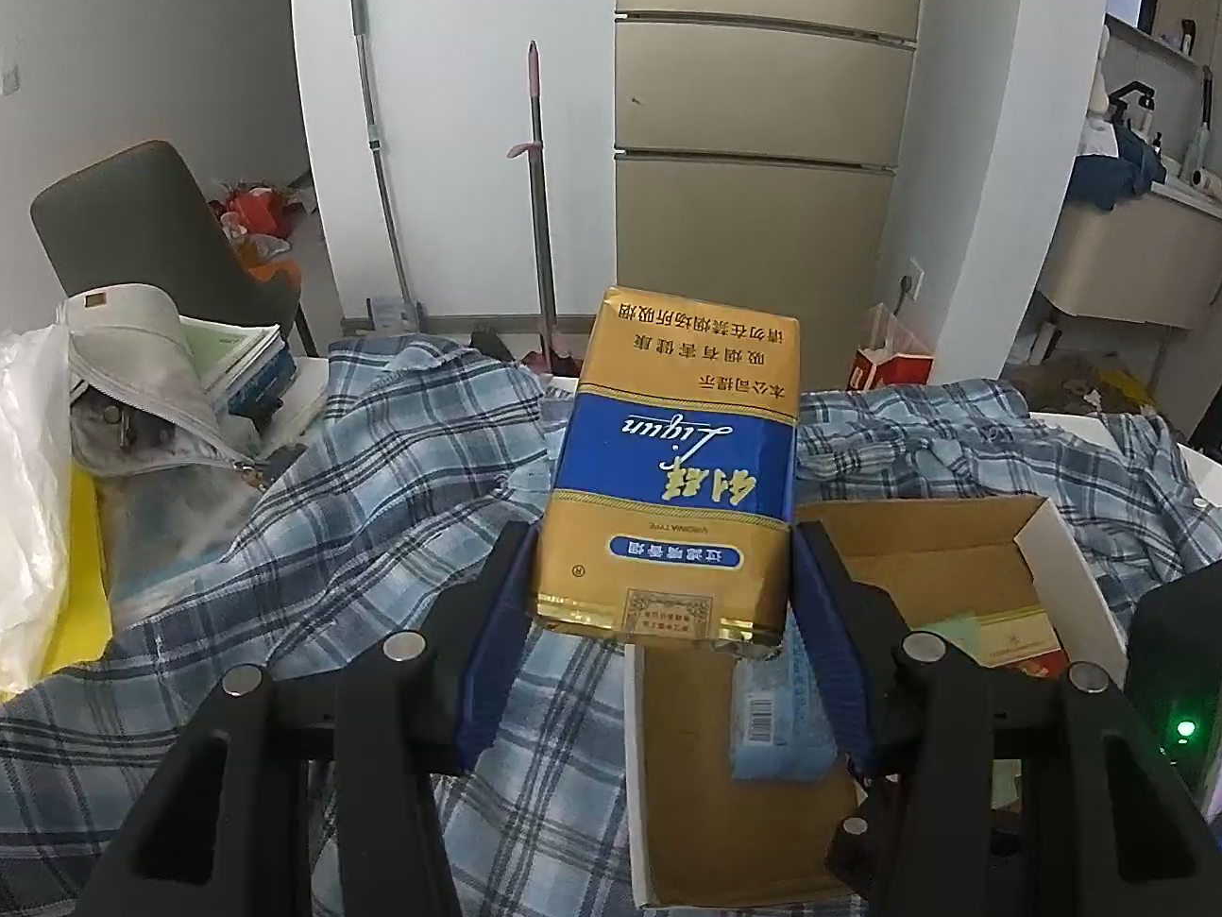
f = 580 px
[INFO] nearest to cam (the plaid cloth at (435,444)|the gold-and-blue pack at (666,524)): the gold-and-blue pack
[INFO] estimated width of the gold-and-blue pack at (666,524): 0.048 meters
